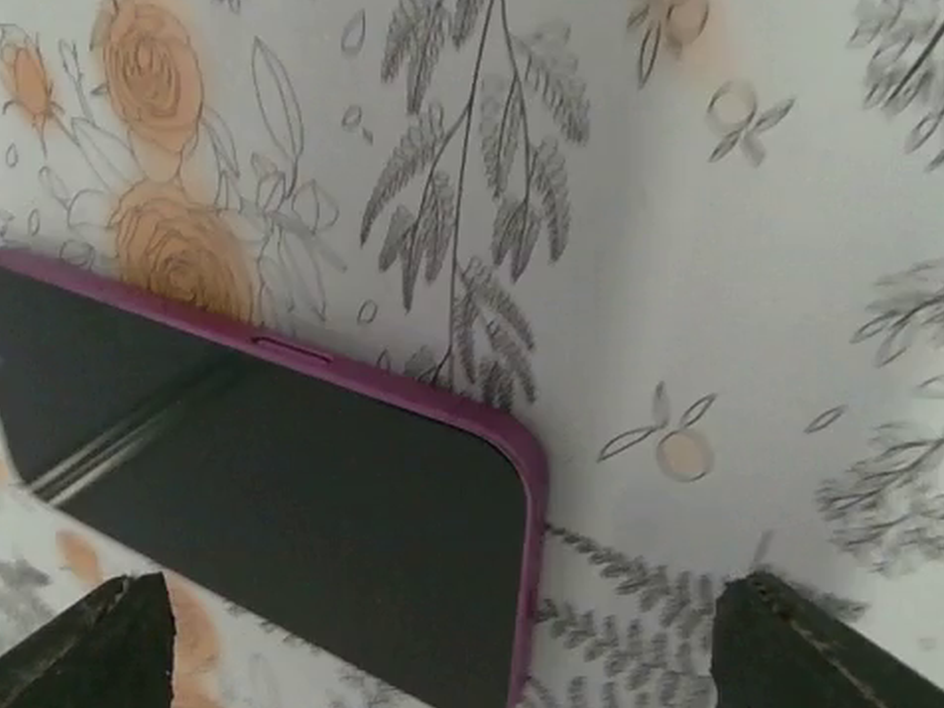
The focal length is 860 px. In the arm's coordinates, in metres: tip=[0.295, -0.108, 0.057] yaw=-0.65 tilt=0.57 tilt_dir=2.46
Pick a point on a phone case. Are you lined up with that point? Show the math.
Phone case: pixel (399, 391)
Spot straight below the gripper: (615, 420)
Gap right in the picture ≈ -0.037 m
Gap up in the picture ≈ -0.003 m
Picture right, in the arm's axes = (cos(yaw), sin(yaw)) = (cos(-0.65), sin(-0.65)) = (0.796, -0.605)
Picture up, in the arm's axes = (-sin(yaw), cos(yaw)) = (0.605, 0.796)
Move = gap right * picture right + gap up * picture up = -0.037 * (0.796, -0.605) + (-0.003) * (0.605, 0.796) = (-0.031, 0.020) m
New position = tip + move = (0.295, -0.108) + (-0.031, 0.020) = (0.264, -0.088) m
Distance to move = sqrt((-0.031)^2 + 0.020^2) = 0.037 m
Lined up (within 0.02 m)? 0.037 >= 0.02, so no
